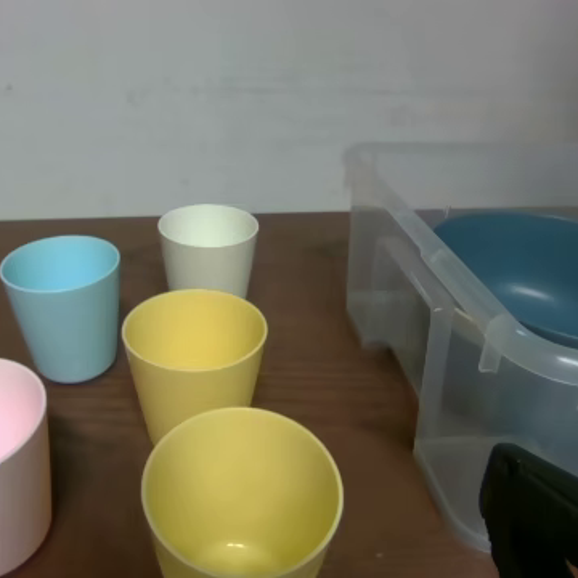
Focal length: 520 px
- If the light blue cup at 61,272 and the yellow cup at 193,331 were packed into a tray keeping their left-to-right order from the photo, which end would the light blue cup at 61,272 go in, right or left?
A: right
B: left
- B
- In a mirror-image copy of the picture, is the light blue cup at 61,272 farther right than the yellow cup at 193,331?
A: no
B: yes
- B
